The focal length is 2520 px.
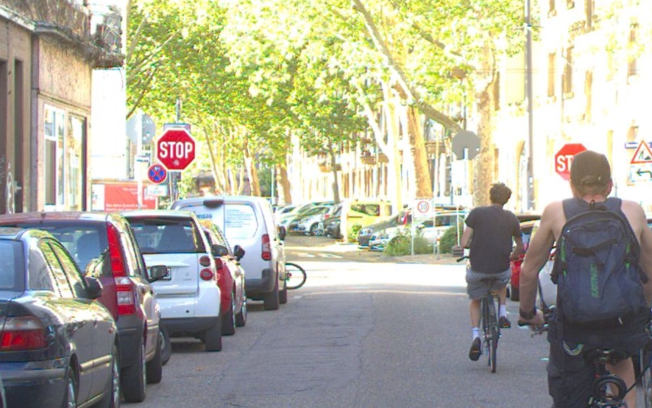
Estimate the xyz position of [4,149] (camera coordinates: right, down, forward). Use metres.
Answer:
(-4.82, -0.82, 38.07)

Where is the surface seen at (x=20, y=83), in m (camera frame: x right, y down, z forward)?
(-4.90, -1.91, 40.73)

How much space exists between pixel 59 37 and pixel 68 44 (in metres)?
0.44

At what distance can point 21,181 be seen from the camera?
4071 cm

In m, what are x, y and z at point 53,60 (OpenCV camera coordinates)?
(-4.64, -2.43, 43.20)

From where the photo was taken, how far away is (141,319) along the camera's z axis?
64.9 ft

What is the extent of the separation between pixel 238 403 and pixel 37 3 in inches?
864

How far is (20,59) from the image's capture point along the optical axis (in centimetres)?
4051

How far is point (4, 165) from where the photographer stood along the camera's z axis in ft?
125

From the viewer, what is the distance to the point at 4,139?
38.0 m

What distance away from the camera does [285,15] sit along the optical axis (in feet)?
262

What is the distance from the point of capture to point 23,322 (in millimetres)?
14424

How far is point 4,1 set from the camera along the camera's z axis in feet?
124

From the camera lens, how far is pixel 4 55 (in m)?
33.8
